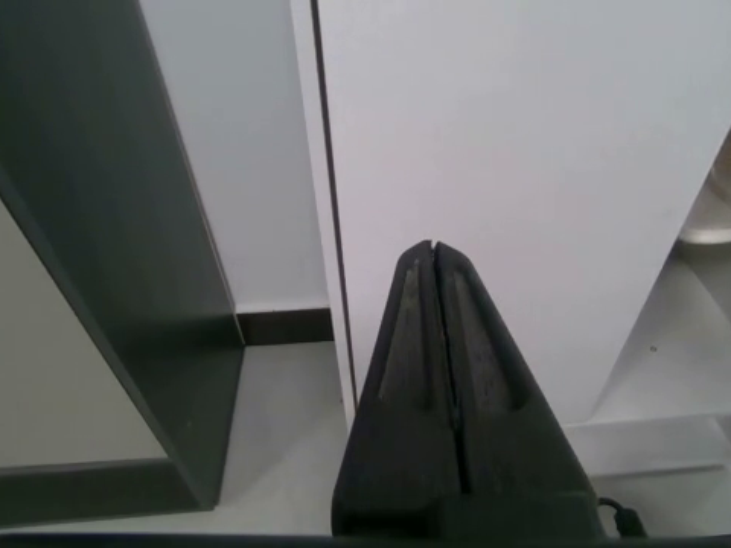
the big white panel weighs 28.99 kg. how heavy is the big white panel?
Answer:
it weighs 28.99 kg.
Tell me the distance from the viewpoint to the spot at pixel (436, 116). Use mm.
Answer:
261 mm.
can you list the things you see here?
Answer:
gripper, white panel, dark grey frame, shelf, floor, black cable
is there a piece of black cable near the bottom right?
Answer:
yes, a bit of black cable shows near the bottom right.
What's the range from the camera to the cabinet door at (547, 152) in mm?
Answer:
278 mm.
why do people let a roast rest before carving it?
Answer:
resting helps the meat hold on to its juices when it's cut.
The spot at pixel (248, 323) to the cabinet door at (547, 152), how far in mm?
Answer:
530 mm.
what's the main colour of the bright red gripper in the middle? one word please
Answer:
black
